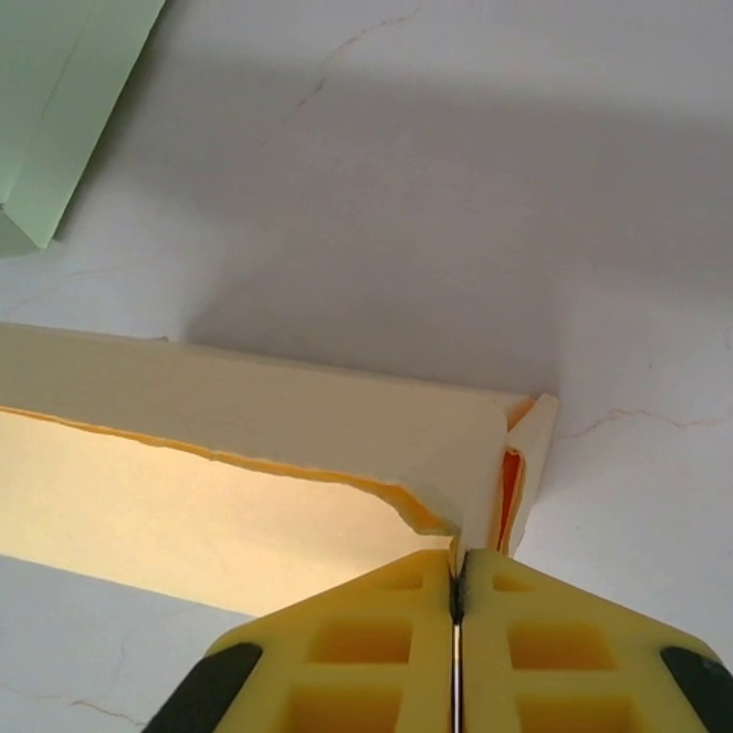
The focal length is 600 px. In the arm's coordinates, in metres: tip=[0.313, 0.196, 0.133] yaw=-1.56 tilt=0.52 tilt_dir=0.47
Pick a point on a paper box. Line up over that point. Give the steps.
Paper box: pixel (237, 481)
Spot straight below the gripper: (541, 461)
Error right in the picture ≈ -0.040 m
Error up in the picture ≈ 0.013 m (measured parallel to the ground, though from here the point appears below the landing spot)
Picture right, in the arm's axes = (cos(yaw), sin(yaw)) = (cos(-1.56), sin(-1.56)) = (0.011, -1.000)
Picture up, in the arm's axes = (-sin(yaw), cos(yaw)) = (1.000, 0.011)
Move = error right × picture right + error up × picture up = -0.040 × (0.011, -1.000) + 0.013 × (1.000, 0.011) = (0.013, 0.040) m
Goal = tip + move = (0.313, 0.196) + (0.013, 0.040) = (0.326, 0.236) m
Length of the move = √(0.013² + 0.040²) = 0.042 m
Lined up before the move (within 0.02 m)? 0.042 ≥ 0.02, so no
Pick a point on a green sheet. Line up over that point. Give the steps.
Green sheet: pixel (48, 61)
Spot straight below the gripper: (541, 461)
Error right in the picture ≈ -0.215 m
Error up in the picture ≈ 0.166 m
Picture right, in the arm's axes = (cos(yaw), sin(yaw)) = (cos(-1.56), sin(-1.56)) = (0.011, -1.000)
Picture up, in the arm's axes = (-sin(yaw), cos(yaw)) = (1.000, 0.011)
Move = error right × picture right + error up × picture up = -0.215 × (0.011, -1.000) + 0.166 × (1.000, 0.011) = (0.164, 0.217) m
Goal = tip + move = (0.313, 0.196) + (0.164, 0.217) = (0.477, 0.413) m
Length of the move = √(0.164² + 0.217²) = 0.272 m
Lined up before the move (within 0.02 m)? 0.272 ≥ 0.02, so no
